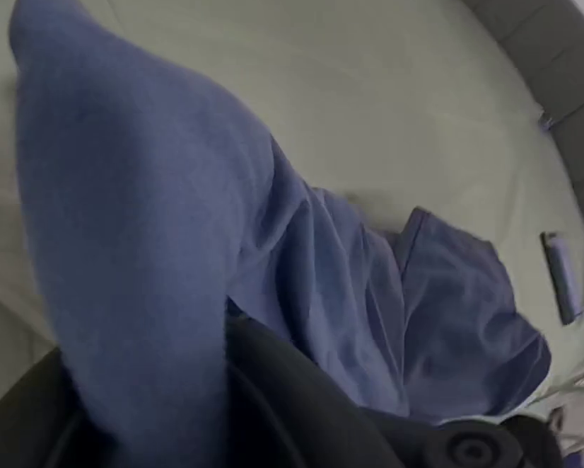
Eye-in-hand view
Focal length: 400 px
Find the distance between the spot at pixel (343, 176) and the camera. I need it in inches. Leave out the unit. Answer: 11.7
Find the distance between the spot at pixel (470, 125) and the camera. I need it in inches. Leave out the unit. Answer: 22.1
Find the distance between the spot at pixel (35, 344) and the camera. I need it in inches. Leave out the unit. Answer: 5.2
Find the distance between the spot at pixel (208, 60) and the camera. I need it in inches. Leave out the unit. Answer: 9.6
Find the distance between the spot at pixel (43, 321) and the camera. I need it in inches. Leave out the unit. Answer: 5.4
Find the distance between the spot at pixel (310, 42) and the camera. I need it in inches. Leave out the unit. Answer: 13.6
